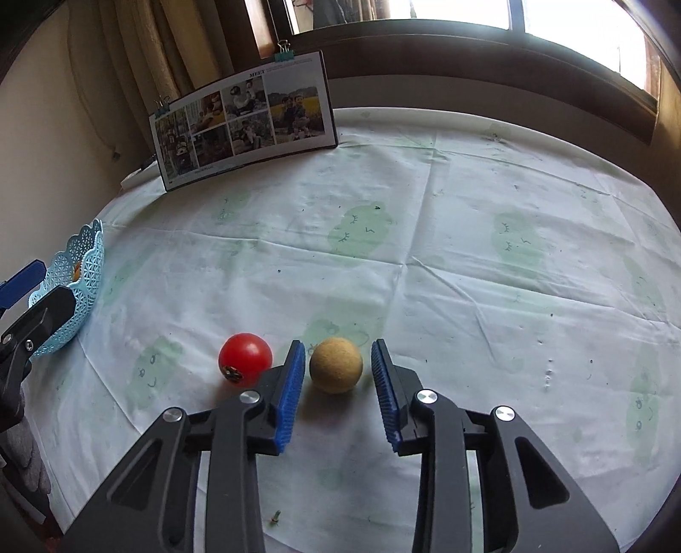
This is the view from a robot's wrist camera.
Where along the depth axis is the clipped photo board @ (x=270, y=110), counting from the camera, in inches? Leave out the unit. 11
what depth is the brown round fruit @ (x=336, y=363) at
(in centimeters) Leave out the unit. 11
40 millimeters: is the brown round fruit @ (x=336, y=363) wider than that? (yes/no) no
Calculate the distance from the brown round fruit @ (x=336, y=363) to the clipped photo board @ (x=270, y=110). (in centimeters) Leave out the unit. 33
